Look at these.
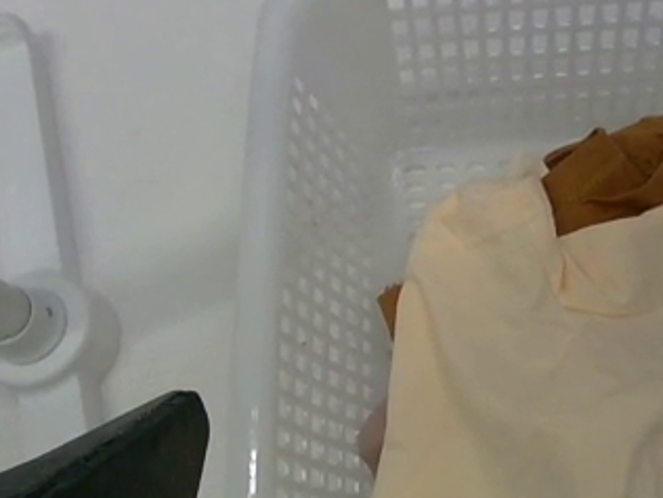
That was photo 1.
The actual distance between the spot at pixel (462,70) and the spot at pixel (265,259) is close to 14.5 cm.
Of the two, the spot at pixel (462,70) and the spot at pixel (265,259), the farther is the spot at pixel (462,70).
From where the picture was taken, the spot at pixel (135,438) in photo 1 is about 12.5 cm away.
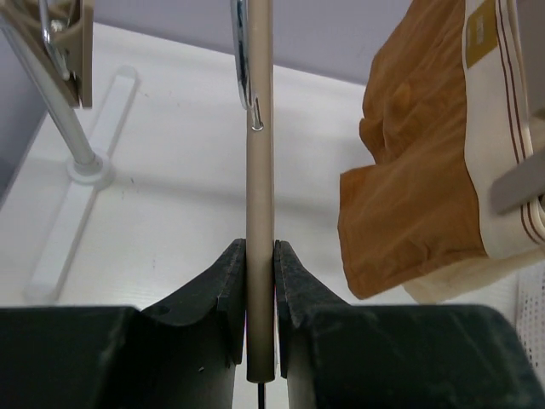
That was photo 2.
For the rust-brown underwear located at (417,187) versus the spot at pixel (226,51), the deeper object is the spot at pixel (226,51).
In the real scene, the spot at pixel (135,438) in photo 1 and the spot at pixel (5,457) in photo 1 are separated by 31.2 cm, point to point.
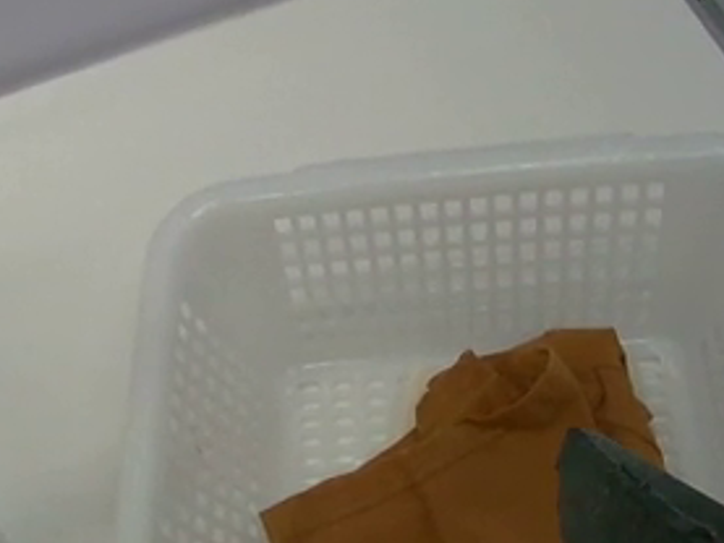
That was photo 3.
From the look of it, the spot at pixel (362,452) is 47.0 cm from the camera.
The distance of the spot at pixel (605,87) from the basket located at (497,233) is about 17.6 cm.
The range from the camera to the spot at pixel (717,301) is 44.7 cm.
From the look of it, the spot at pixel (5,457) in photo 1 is 40.4 cm from the camera.
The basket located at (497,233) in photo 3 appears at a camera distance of 44.8 cm.
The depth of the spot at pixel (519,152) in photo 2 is 17.8 cm.
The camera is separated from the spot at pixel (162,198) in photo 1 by 44.6 cm.
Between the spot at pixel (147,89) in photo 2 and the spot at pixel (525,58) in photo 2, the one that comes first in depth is the spot at pixel (525,58) in photo 2.
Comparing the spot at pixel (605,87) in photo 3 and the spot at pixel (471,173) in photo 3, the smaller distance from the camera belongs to the spot at pixel (471,173) in photo 3.
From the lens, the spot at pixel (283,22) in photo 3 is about 63.8 cm away.
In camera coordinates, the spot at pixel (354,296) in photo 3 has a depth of 47.0 cm.
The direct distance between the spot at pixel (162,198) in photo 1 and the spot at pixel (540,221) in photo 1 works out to 21.3 cm.
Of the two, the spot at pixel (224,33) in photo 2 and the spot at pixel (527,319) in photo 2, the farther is the spot at pixel (224,33) in photo 2.
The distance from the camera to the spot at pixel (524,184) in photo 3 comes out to 43.0 cm.
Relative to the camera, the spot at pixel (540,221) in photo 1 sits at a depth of 31.3 cm.
